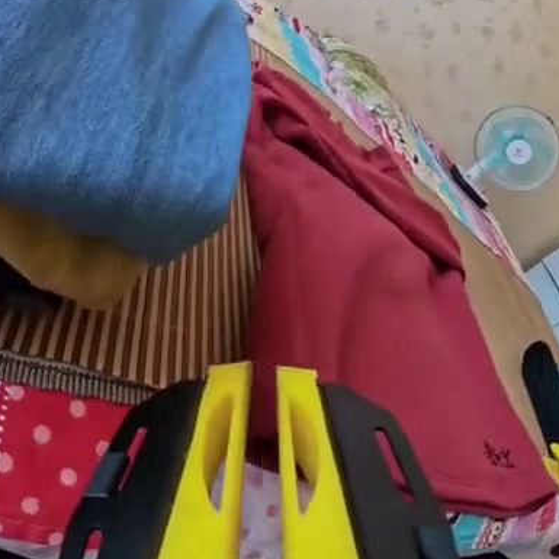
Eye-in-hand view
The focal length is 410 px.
more remote of point (x=535, y=330) and point (x=183, y=363): point (x=535, y=330)
depth reading for point (x=251, y=526) (centimeters): 20.7
point (x=262, y=234) depth value (centimeters): 35.2
point (x=76, y=468)-to-point (x=462, y=202) depth gap (centimeters): 129.7
sensor-to-point (x=103, y=336) distance (centimeters): 20.4
point (x=262, y=234) / point (x=183, y=363) distance (centimeters): 16.0
spatial distance point (x=76, y=468) to point (x=535, y=330) (centimeters): 127.1
